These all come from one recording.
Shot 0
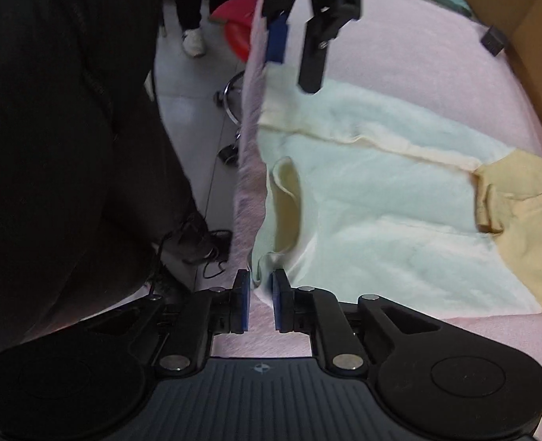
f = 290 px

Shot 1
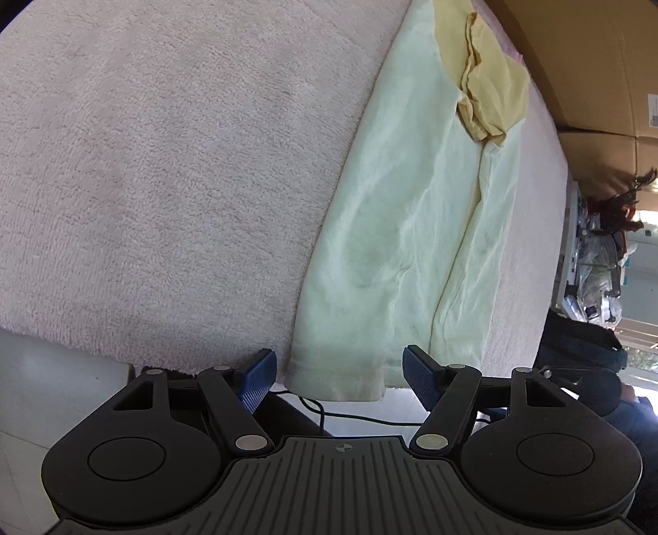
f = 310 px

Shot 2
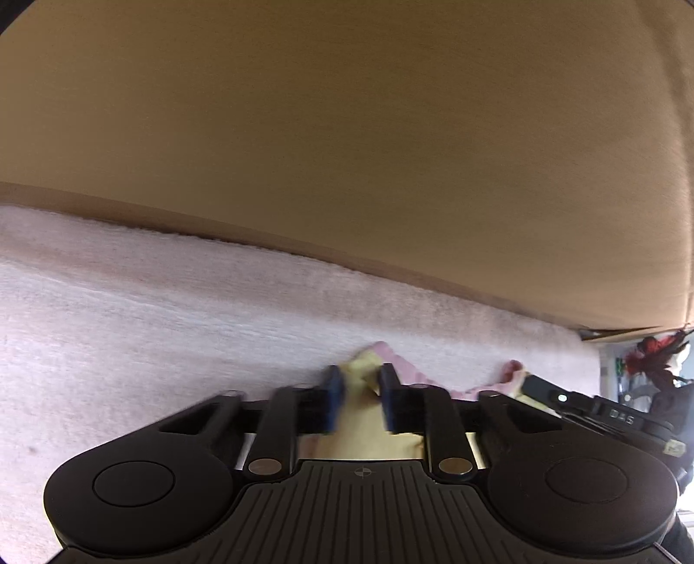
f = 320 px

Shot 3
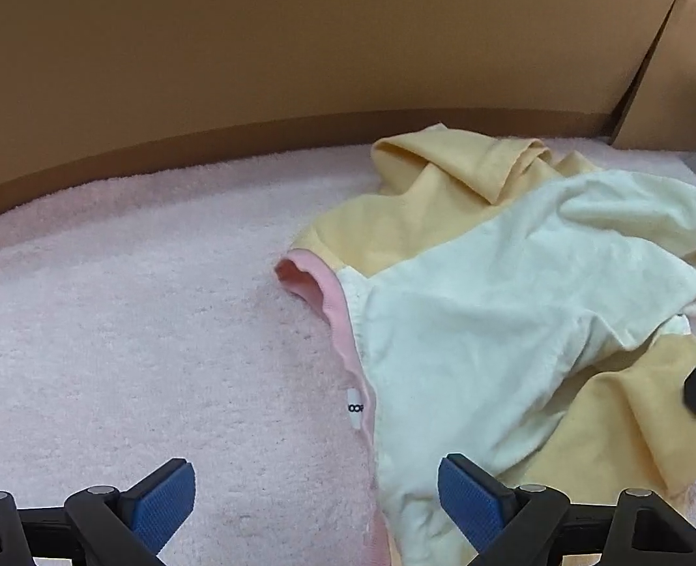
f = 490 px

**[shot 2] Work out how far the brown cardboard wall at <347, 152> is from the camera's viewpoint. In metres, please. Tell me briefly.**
Roughly 0.077 meters.

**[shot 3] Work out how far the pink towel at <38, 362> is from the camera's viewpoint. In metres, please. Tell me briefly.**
Close to 0.203 meters.

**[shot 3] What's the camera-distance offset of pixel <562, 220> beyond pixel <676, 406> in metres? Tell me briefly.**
Estimated 0.072 meters.

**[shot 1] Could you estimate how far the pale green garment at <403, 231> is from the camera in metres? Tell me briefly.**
About 0.180 meters from the camera.

